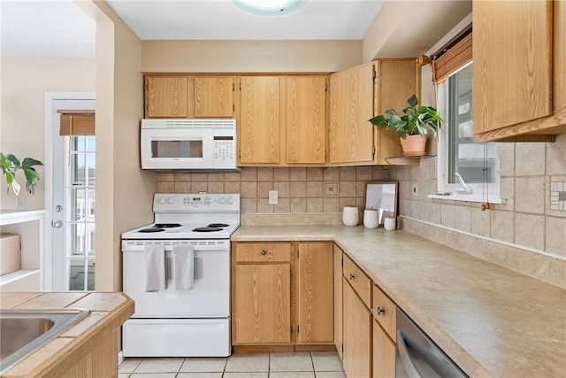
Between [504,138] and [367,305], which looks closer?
[504,138]

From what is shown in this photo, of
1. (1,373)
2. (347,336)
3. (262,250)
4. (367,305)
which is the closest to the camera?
(1,373)

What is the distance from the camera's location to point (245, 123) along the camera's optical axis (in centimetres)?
277

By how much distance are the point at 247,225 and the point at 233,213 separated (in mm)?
165

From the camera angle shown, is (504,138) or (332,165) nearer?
(504,138)

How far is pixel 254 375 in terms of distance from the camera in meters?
2.20

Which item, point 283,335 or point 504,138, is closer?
point 504,138

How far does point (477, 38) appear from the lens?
3.82ft

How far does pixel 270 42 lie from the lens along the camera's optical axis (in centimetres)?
276

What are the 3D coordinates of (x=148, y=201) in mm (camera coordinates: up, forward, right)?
(-108, 2871, -1177)

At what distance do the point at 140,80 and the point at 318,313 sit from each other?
235cm

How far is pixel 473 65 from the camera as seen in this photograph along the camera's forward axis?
1.19 m

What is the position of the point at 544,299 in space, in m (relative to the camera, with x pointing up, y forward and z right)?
(-0.35, 1.03, 0.82)

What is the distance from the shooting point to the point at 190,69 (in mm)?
2752

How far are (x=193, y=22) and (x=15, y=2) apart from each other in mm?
1158

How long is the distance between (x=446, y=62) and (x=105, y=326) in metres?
2.20

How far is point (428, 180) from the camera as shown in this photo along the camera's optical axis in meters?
2.27

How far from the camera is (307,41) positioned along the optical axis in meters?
2.76

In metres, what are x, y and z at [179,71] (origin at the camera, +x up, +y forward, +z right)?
(0.99, 2.76, -0.87)

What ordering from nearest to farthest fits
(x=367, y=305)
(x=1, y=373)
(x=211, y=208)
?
(x=1, y=373)
(x=367, y=305)
(x=211, y=208)

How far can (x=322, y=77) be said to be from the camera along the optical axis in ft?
9.12

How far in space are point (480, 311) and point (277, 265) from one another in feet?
5.29

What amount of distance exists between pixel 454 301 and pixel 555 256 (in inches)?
19.4
